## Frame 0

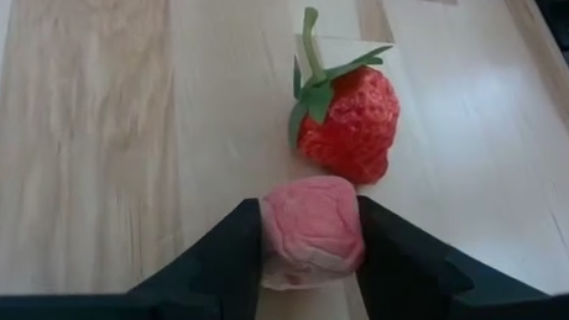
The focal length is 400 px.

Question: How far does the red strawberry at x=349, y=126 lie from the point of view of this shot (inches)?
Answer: Along the camera's viewing axis, the red strawberry at x=349, y=126 is 4.2 inches out.

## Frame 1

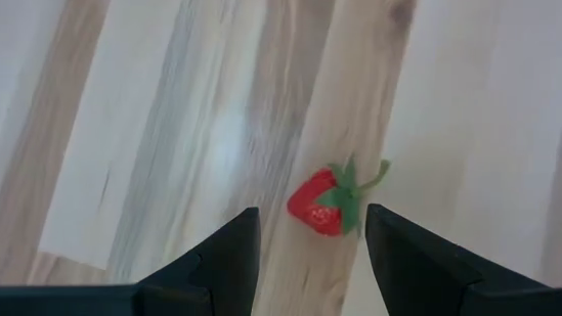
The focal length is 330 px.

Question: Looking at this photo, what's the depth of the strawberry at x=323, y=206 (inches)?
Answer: The distance from the camera to the strawberry at x=323, y=206 is 6.5 inches.

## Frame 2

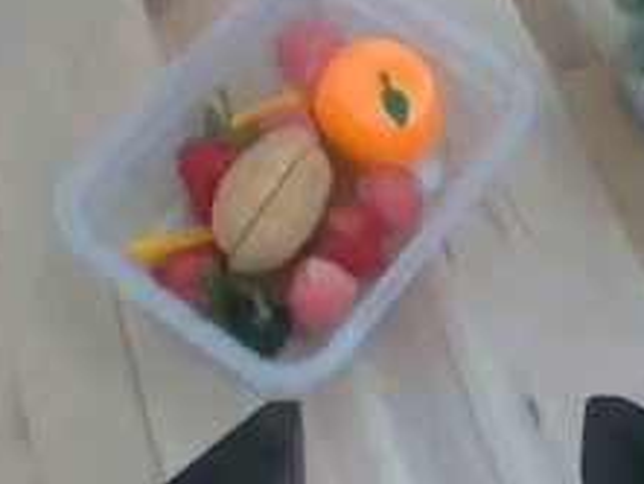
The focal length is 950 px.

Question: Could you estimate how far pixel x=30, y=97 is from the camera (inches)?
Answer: The depth at pixel x=30, y=97 is 16.6 inches.

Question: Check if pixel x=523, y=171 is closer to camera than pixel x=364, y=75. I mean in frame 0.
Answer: No.

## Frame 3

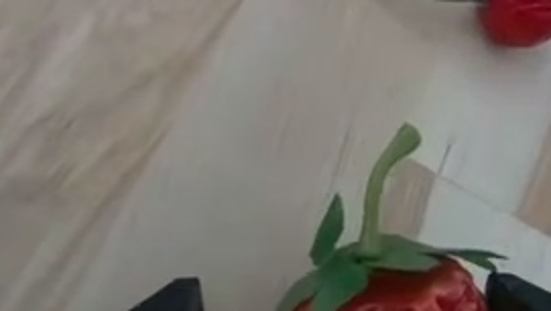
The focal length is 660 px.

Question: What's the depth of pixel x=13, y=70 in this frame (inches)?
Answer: From where the picture was taken, pixel x=13, y=70 is about 4.7 inches away.

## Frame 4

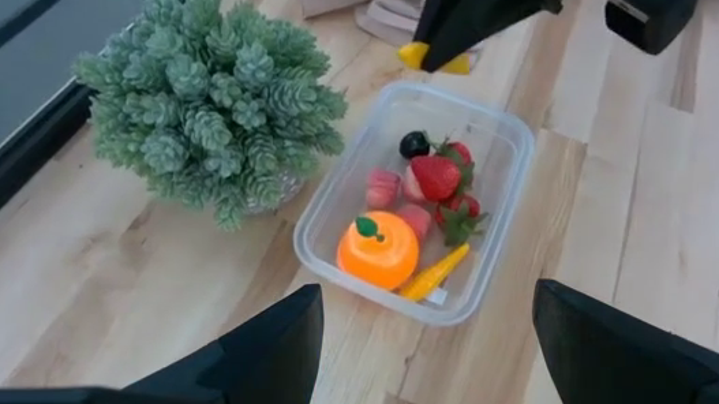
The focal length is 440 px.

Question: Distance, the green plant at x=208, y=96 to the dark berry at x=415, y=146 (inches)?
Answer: As the crow flies, the green plant at x=208, y=96 to the dark berry at x=415, y=146 is 6.5 inches.

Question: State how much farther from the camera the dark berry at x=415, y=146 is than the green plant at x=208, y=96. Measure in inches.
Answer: The distance from the camera to the dark berry at x=415, y=146 minus the distance to the green plant at x=208, y=96 comes out to 4.2 inches.

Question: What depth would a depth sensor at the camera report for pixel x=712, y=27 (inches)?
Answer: From the viewpoint of this photo, pixel x=712, y=27 is 18.4 inches away.

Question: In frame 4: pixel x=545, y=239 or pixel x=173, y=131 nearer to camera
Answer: Measured from the camera, the closer of pixel x=545, y=239 and pixel x=173, y=131 is pixel x=173, y=131.

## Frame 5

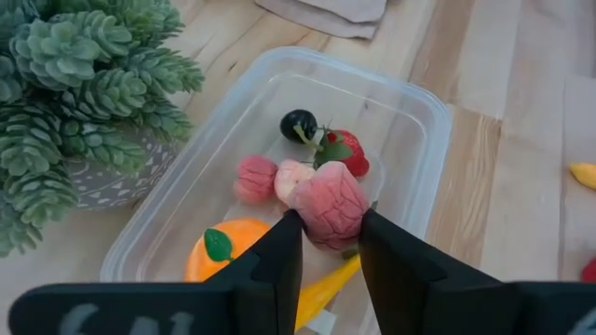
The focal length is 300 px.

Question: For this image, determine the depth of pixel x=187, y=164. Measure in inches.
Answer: Seen from the camera, pixel x=187, y=164 lies at a depth of 7.4 inches.

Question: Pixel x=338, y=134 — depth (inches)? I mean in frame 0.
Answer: The camera is separated from pixel x=338, y=134 by 4.2 inches.

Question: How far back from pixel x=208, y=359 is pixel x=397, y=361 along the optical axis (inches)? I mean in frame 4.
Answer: From the camera, pixel x=397, y=361 is more distant than pixel x=208, y=359 by 8.7 inches.

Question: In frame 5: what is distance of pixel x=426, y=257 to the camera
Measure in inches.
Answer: The range from the camera to pixel x=426, y=257 is 2.7 inches.

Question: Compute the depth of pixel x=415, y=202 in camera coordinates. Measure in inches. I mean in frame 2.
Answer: Relative to the camera, pixel x=415, y=202 sits at a depth of 15.3 inches.

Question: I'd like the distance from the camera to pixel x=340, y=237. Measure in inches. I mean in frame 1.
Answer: The camera's distance to pixel x=340, y=237 comes out to 7.0 inches.

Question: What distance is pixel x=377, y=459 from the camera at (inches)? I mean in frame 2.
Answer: The range from the camera to pixel x=377, y=459 is 14.4 inches.

